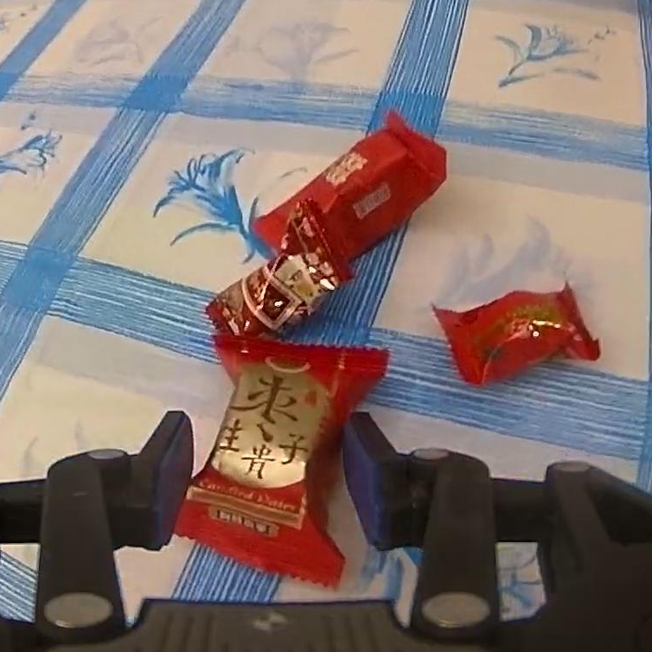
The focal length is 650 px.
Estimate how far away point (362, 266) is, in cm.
21.6
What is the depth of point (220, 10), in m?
0.329
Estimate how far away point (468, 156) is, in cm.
23.4
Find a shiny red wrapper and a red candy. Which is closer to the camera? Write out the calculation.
Shiny red wrapper: pixel (259, 496), depth ≈ 15.2 cm
Red candy: pixel (380, 183), depth ≈ 20.3 cm
Comparison: 15.2 < 20.3
Closer to the camera: shiny red wrapper
